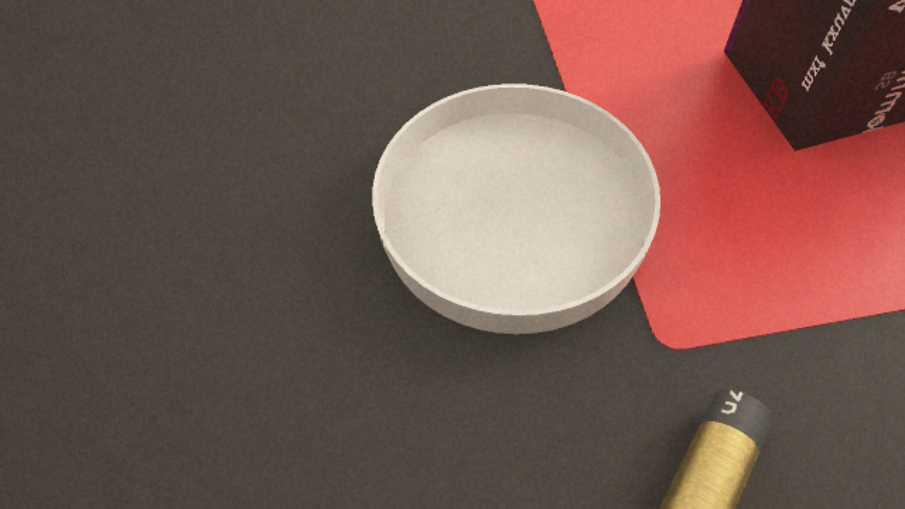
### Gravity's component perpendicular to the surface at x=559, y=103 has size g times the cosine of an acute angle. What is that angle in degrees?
86 degrees

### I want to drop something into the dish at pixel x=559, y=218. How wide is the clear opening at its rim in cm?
11.4cm

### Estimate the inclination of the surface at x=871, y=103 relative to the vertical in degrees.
0 degrees

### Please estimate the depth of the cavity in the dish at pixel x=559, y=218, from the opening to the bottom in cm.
1.6cm

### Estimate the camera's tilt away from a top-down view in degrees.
32 degrees

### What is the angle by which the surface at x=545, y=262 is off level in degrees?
0 degrees

